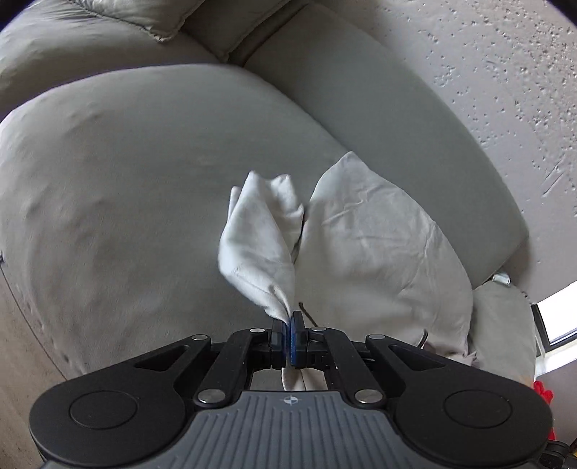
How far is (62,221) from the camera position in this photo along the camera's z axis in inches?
6.29

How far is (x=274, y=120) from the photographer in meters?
0.43

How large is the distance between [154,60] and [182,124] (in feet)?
0.85

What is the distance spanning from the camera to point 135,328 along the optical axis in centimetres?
16.2

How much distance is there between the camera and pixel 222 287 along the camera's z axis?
0.22 meters

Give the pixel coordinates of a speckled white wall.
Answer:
[505,79]

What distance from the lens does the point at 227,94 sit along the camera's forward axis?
0.40 meters

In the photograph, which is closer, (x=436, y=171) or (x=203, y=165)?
(x=203, y=165)

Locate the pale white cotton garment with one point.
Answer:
(378, 252)

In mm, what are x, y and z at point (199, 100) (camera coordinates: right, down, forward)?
(-136, -228, 348)

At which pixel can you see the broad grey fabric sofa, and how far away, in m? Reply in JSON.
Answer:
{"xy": [144, 173], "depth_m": 0.233}

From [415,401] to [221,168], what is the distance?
0.987 feet

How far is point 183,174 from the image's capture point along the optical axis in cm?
26.3

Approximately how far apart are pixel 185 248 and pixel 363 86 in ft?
1.83

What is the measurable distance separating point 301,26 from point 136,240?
0.65 m

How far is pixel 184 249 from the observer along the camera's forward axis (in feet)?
0.72

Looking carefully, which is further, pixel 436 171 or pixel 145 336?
pixel 436 171

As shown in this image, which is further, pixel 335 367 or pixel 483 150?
pixel 483 150

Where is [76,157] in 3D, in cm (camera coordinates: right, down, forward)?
(-20.8, -9.0, 18.9)

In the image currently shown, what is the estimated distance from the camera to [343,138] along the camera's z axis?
1.908 ft
